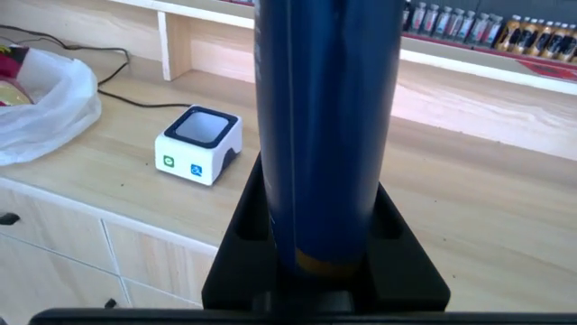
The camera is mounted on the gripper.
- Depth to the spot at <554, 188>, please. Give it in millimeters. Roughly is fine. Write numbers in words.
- five hundred thirty-six millimetres
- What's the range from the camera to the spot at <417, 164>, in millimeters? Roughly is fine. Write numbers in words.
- five hundred thirty-nine millimetres
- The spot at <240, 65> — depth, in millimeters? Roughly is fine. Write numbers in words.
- seven hundred forty millimetres
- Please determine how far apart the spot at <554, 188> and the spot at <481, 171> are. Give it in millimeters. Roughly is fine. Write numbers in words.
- one hundred thirty millimetres
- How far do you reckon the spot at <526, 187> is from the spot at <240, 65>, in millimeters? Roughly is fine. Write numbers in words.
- six hundred fifty-two millimetres
